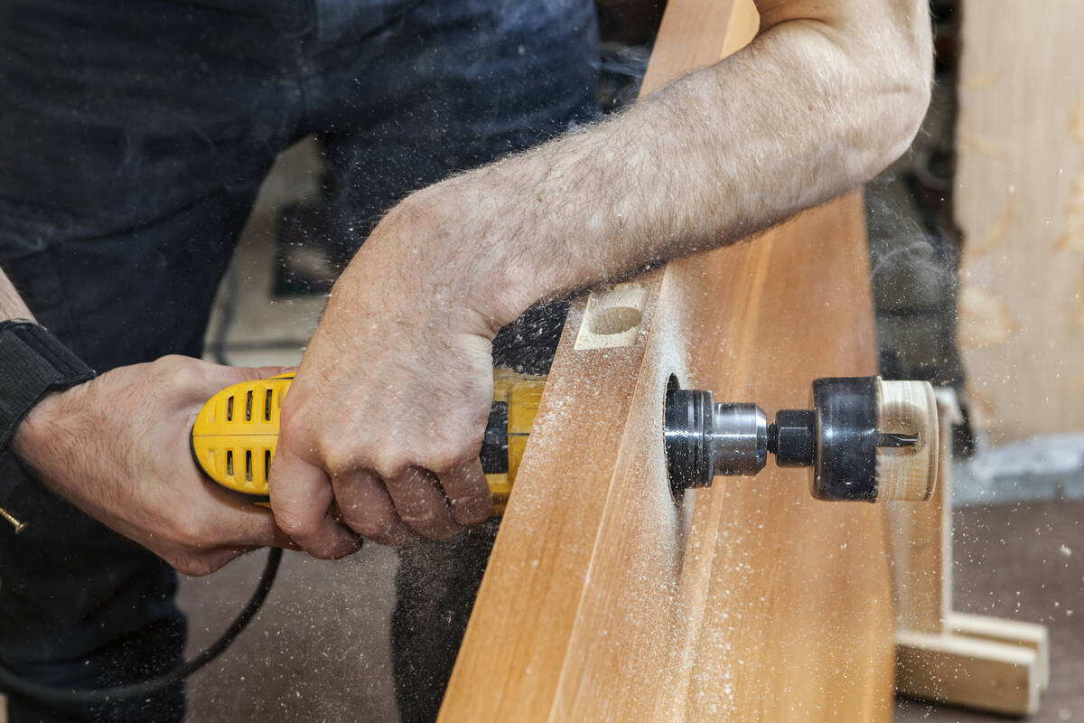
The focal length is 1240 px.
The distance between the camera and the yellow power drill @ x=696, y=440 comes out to 52.7 centimetres.
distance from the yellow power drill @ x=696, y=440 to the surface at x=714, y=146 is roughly 17.3 centimetres
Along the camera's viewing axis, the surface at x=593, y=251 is 58.7 centimetres out.
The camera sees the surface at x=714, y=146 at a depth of 62.3 centimetres.
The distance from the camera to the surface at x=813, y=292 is 69.1 centimetres.
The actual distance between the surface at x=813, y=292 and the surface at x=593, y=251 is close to 16.4 centimetres.
